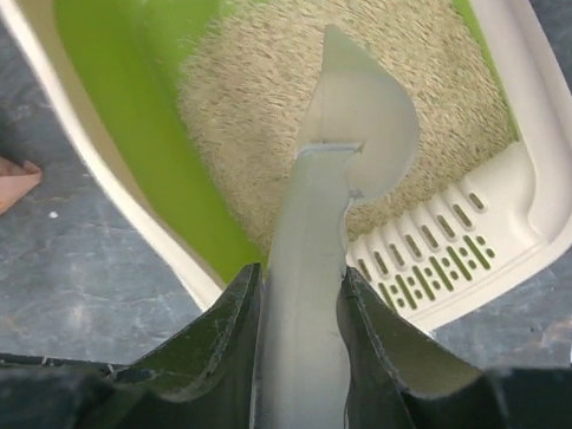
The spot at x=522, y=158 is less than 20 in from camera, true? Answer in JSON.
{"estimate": true}
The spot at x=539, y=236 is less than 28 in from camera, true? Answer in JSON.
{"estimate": true}
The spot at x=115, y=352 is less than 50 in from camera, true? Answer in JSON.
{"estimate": true}
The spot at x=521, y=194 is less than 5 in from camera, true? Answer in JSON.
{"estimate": false}
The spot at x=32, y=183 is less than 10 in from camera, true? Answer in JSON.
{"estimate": false}
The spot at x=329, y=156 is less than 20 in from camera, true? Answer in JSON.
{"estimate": true}
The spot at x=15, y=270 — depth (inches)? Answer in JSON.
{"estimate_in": 20.4}
